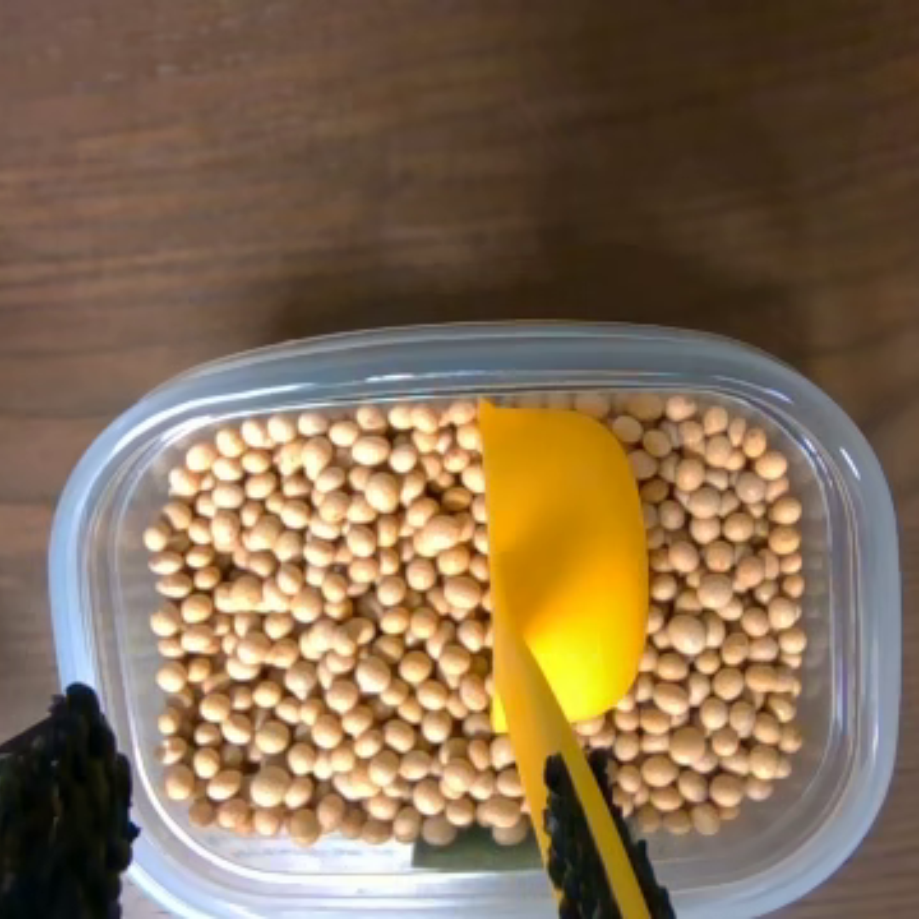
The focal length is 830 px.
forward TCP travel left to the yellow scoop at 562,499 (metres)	0.06
